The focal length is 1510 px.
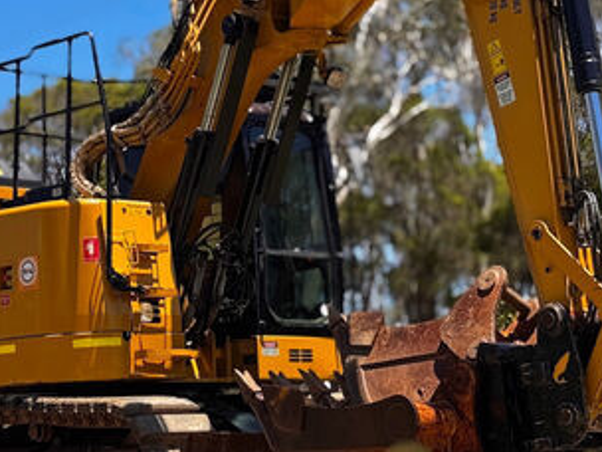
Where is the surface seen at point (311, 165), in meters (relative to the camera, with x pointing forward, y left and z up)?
(13.57, -0.10, 0.54)

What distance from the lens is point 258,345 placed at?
12.5 meters

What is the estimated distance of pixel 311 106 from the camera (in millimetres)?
13633

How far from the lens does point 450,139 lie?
165 ft

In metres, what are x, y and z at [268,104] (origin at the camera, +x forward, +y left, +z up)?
(13.40, 0.29, 1.08)

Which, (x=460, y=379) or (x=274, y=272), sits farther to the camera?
(x=274, y=272)

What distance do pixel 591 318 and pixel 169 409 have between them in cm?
394

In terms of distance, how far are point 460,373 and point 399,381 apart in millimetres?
854

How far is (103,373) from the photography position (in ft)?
39.7

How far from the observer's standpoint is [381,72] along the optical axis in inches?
1758

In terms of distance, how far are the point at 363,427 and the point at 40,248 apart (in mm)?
3961

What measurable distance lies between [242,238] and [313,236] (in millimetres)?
825

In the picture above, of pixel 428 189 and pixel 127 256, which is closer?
pixel 127 256

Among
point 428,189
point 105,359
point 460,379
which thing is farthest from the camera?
point 428,189

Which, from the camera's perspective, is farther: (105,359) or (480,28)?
(105,359)

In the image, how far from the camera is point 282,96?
1295 centimetres

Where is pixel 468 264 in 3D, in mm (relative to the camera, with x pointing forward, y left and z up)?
(50794, -5581, -1283)

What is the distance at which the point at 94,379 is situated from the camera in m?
12.2

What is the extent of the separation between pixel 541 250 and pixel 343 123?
114ft

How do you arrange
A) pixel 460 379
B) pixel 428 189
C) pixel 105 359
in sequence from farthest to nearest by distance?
pixel 428 189
pixel 105 359
pixel 460 379

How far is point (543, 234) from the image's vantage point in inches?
374

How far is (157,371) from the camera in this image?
12172 mm

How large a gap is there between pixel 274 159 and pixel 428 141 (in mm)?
38010
